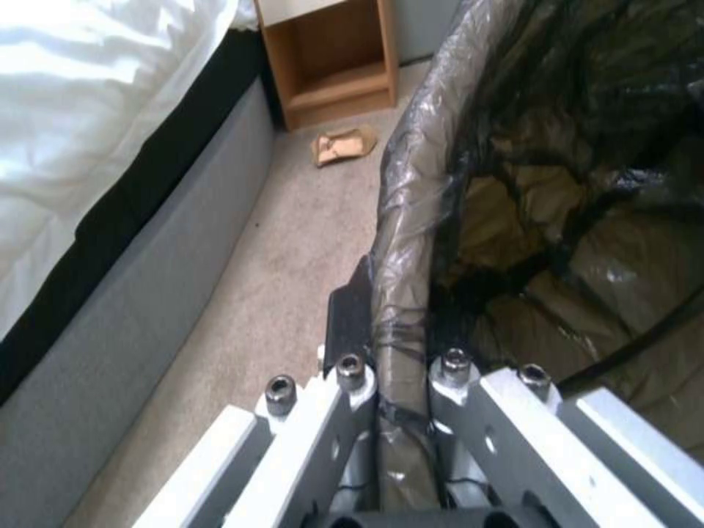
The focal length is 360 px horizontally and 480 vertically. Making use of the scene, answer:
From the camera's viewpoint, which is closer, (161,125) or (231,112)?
(161,125)

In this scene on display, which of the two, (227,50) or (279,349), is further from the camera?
(227,50)

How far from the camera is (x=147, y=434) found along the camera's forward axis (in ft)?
2.014

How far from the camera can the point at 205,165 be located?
81.7 centimetres

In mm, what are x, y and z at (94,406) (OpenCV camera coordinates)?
(-409, 164, 572)

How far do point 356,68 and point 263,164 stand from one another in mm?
489

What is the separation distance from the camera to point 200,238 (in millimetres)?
783

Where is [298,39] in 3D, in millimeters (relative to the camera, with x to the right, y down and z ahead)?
(-184, -616, 1282)

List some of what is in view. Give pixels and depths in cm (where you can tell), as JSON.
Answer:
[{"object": "bin", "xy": [411, 221]}, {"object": "packet", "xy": [342, 145], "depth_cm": 103.4}]

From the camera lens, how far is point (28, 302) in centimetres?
46.8

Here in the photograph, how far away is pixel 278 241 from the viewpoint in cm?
86.8

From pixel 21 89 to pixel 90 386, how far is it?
33.2cm

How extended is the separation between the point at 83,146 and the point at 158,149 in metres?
0.197

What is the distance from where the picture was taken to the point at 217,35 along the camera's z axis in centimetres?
79.2

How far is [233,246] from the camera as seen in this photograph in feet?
2.915

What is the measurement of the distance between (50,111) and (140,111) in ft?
0.554

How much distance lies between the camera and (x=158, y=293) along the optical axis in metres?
0.680
